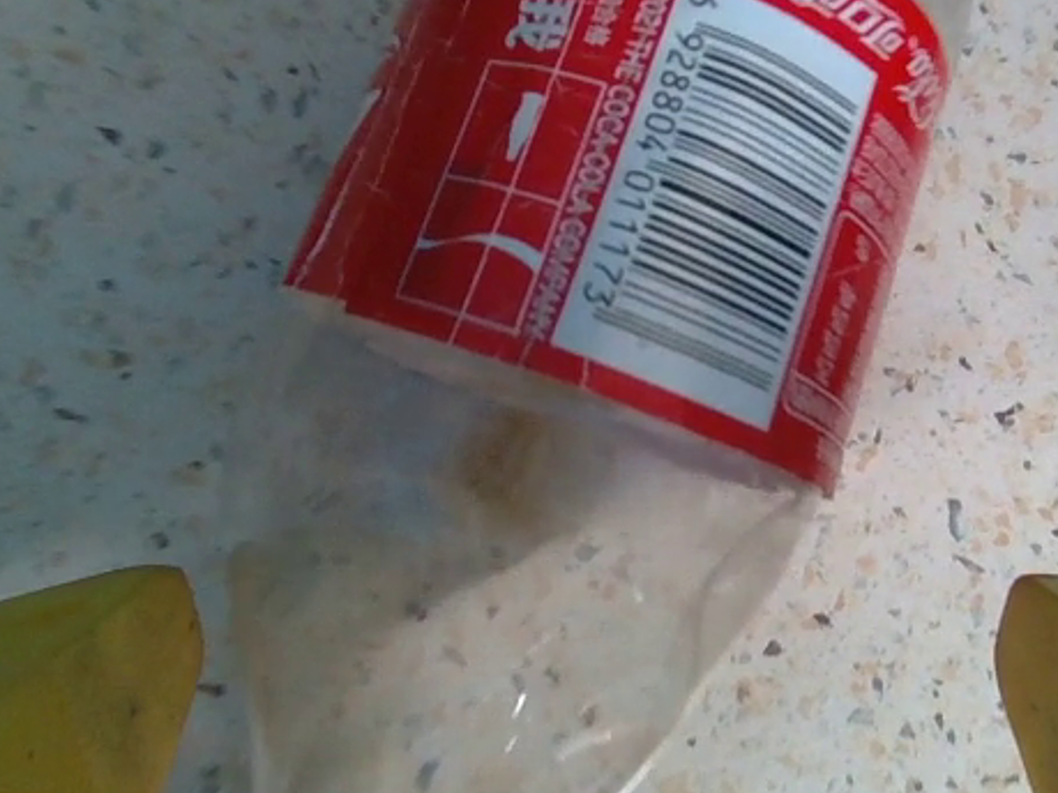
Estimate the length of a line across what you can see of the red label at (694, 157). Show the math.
Actual size ~ 5.2 cm
Edge pixels: (396, 49), (903, 233)
Size in the image = sqrt((903 - 396)**2 + (233 - 49)**2) = 539 px
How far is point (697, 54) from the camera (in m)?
0.08
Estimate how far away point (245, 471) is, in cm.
12.3
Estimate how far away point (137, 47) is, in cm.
12.9
